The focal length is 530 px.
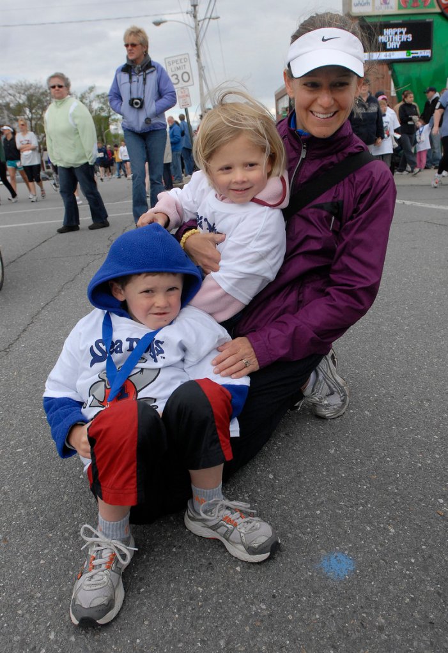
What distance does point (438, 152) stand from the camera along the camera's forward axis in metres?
15.6

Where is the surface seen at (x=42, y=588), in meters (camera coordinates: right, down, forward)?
(-0.54, 0.78, 1.58)

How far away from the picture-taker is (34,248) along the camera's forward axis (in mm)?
6523

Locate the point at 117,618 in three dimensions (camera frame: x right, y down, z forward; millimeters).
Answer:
(-293, 810, 1463)

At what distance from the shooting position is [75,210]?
296 inches

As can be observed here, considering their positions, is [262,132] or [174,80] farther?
[174,80]

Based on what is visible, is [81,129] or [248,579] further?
[81,129]

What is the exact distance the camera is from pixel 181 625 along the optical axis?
1.43 m

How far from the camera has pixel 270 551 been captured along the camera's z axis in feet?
5.28

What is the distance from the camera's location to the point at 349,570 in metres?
1.57

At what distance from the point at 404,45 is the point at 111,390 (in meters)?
16.7

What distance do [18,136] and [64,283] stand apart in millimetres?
9519

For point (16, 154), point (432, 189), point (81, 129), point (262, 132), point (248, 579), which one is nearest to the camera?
point (248, 579)

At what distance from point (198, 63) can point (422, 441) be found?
98.4 ft

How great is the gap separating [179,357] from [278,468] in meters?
0.65

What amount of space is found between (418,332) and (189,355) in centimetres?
200

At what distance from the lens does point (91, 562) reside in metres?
1.54

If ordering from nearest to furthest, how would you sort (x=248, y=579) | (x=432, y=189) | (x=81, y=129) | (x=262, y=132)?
1. (x=248, y=579)
2. (x=262, y=132)
3. (x=81, y=129)
4. (x=432, y=189)

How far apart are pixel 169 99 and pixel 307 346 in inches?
202

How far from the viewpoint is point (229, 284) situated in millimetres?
1888

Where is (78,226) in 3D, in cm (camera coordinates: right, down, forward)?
(-209, -144, 763)

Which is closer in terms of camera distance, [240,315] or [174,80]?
[240,315]

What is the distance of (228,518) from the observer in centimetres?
168
